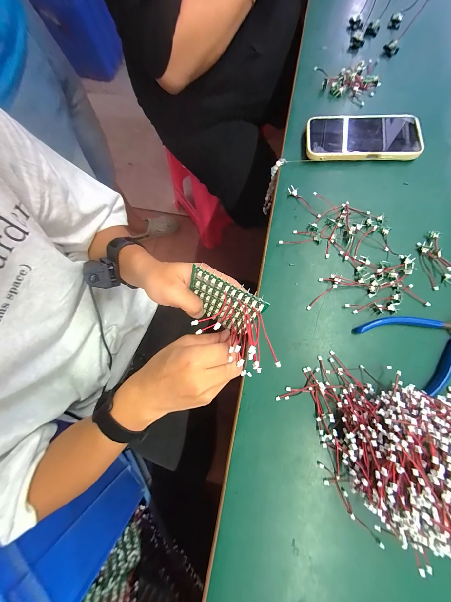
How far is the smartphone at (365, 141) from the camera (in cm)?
32.4
